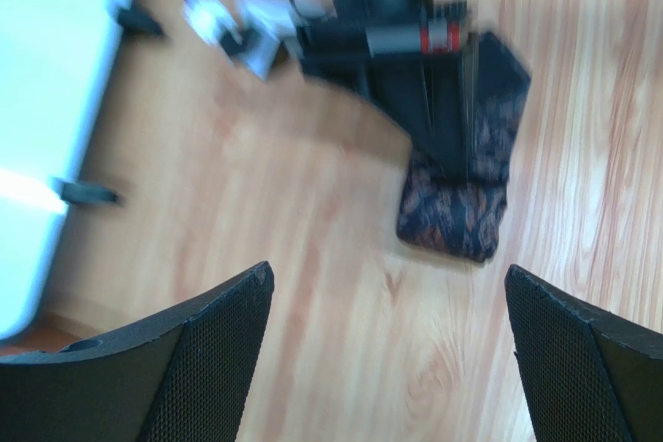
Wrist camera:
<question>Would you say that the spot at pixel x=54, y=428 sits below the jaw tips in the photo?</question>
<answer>yes</answer>
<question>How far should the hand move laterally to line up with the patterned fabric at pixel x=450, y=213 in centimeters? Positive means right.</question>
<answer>+3.9</answer>
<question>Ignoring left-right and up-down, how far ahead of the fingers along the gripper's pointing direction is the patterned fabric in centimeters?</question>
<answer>8.8</answer>
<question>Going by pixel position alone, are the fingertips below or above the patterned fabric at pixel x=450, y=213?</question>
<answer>below</answer>
